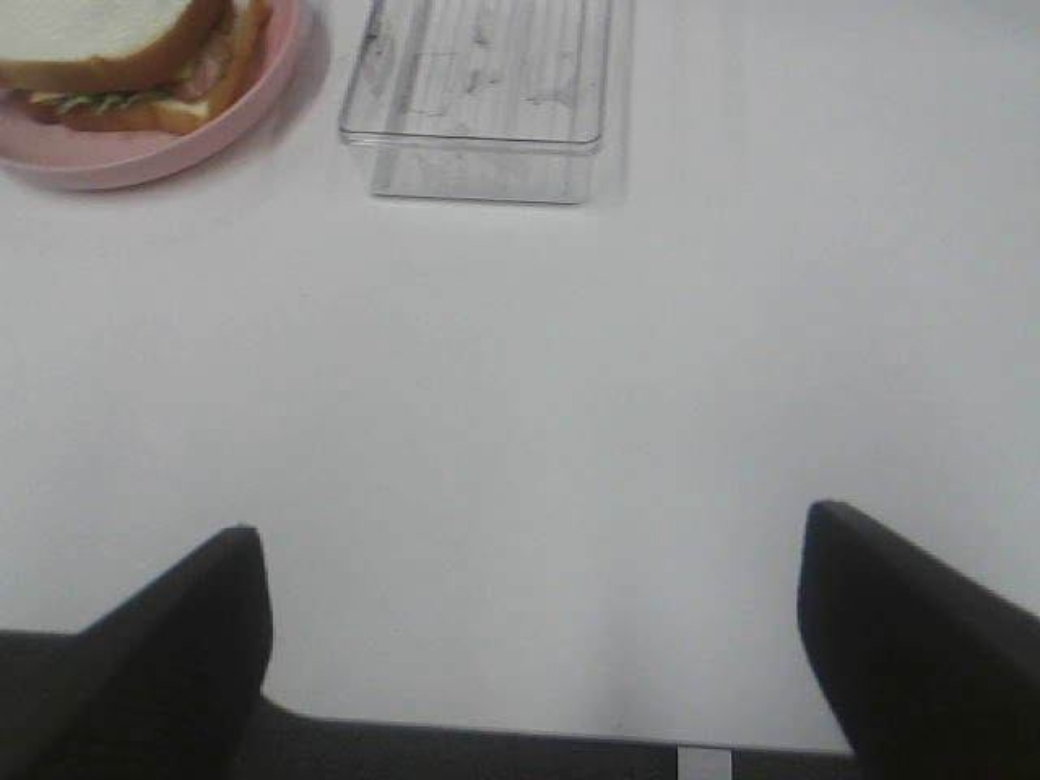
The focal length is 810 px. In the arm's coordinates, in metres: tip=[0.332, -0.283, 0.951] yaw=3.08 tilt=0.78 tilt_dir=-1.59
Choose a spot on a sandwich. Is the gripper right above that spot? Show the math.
Sandwich: at (88, 64)
Where the gripper would land: (530, 667)
Error right in the image ≈ -0.225 m
Error up in the image ≈ 0.293 m
Image right, in the arm's axes = (cos(yaw), sin(yaw)) = (cos(3.08), sin(3.08)) = (-0.998, 0.062)
Image up, in the arm's axes = (-sin(yaw), cos(yaw)) = (-0.062, -0.998)
Move = error right × image right + error up × image up = -0.225 × (-0.998, 0.062) + 0.293 × (-0.062, -0.998) = (0.206, -0.306) m
Target = tip + move = (0.332, -0.283) + (0.206, -0.306) = (0.538, -0.589) m
Length of the move = √(0.206² + (-0.306)²) = 0.369 m
Lined up (within 0.02 m)? 0.369 ≥ 0.02, so no
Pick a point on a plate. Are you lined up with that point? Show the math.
Plate: at (52, 155)
Where the gripper would land: (530, 667)
Error right in the image ≈ -0.263 m
Error up in the image ≈ 0.270 m
Image right, in the arm's axes = (cos(yaw), sin(yaw)) = (cos(3.08), sin(3.08)) = (-0.998, 0.062)
Image up, in the arm's axes = (-sin(yaw), cos(yaw)) = (-0.062, -0.998)
Move = error right × image right + error up × image up = -0.263 × (-0.998, 0.062) + 0.270 × (-0.062, -0.998) = (0.246, -0.286) m
Target = tip + move = (0.332, -0.283) + (0.246, -0.286) = (0.578, -0.569) m
Length of the move = √(0.246² + (-0.286)²) = 0.377 m
Lined up (within 0.02 m)? 0.377 ≥ 0.02, so no
